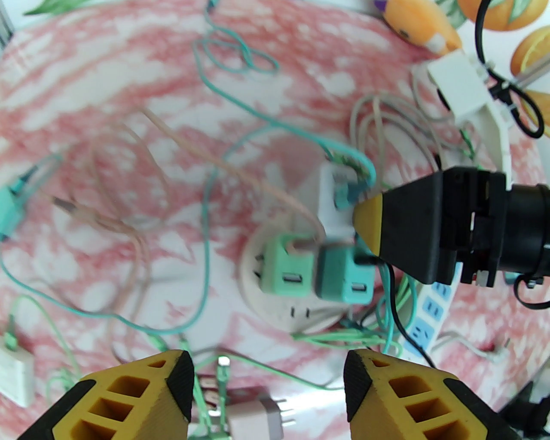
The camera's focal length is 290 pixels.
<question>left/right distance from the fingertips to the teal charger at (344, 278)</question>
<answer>right 0.060 metres</answer>
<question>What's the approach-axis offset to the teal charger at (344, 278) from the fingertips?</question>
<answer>0.084 metres</answer>
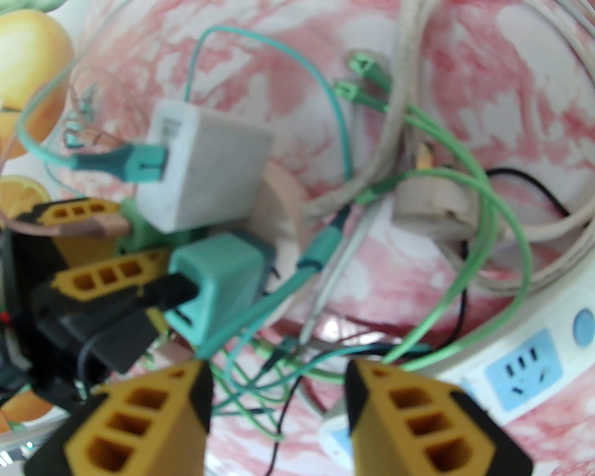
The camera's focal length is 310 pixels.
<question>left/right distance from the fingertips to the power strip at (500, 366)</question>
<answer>right 0.090 metres</answer>
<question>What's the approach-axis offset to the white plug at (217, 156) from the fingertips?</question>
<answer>0.058 metres</answer>
